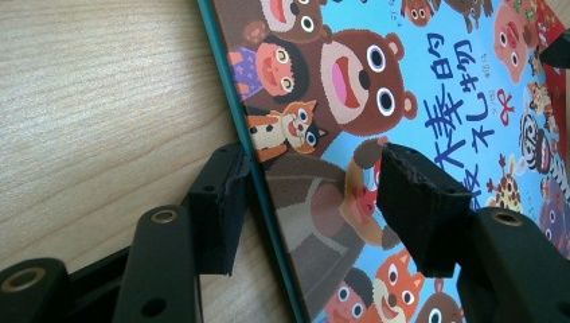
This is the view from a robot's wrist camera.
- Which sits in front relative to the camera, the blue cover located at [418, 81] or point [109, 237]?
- point [109, 237]
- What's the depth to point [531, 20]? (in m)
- about 0.226 metres
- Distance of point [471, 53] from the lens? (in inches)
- about 6.9 inches
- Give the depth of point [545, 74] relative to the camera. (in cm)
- about 22.8 centimetres
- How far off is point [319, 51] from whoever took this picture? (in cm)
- about 10.5 centimetres
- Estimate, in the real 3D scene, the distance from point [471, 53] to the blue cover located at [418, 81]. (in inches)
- about 2.5 inches
